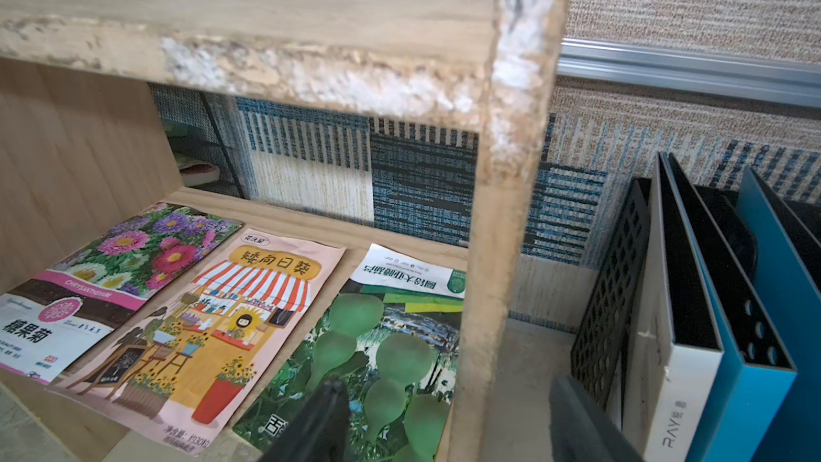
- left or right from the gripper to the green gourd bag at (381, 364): left
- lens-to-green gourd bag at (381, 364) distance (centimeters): 25
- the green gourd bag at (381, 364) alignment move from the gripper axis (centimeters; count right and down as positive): (-5, 12)
